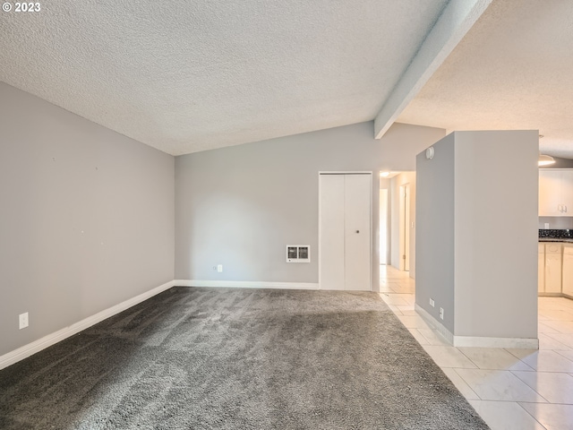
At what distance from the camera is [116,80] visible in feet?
6.90

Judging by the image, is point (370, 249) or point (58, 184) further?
point (370, 249)

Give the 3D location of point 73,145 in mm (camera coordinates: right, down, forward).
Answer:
(-2343, -764, 2596)

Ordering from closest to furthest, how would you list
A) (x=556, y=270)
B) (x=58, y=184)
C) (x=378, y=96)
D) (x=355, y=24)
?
(x=355, y=24) → (x=58, y=184) → (x=378, y=96) → (x=556, y=270)

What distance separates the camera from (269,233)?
4.24 meters

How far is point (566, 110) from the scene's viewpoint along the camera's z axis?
9.77 ft

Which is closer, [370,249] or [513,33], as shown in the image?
[513,33]

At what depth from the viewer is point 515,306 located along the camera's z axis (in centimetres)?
229

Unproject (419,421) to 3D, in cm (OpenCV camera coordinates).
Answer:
(82, 127, 144)

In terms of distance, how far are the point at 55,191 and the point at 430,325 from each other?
4359mm

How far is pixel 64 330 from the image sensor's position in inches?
97.4

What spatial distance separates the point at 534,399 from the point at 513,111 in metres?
3.39

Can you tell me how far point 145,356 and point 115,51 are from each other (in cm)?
254

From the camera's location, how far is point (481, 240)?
2.34 m

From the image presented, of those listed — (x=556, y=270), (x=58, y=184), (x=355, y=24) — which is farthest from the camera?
(x=556, y=270)

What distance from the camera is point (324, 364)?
2.02 metres

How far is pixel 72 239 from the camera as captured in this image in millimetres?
2572

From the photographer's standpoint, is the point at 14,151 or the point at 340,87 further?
the point at 340,87

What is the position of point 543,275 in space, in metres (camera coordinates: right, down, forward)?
(4.22, 0.99, 3.88)

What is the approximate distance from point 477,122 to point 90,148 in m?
5.46

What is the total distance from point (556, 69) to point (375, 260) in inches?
121

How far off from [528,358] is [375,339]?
4.28 feet

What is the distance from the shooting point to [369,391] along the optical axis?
1.70 m
